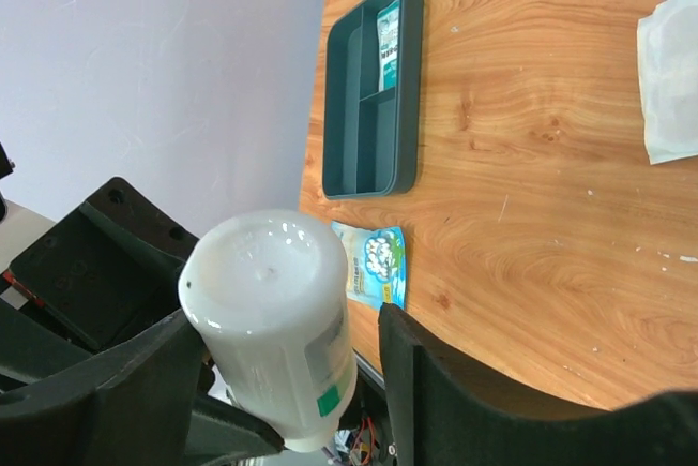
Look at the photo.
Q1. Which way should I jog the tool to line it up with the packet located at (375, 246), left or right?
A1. Right.

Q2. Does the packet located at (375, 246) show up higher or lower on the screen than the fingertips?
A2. Higher.

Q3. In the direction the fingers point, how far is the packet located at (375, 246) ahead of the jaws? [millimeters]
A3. 251 millimeters.

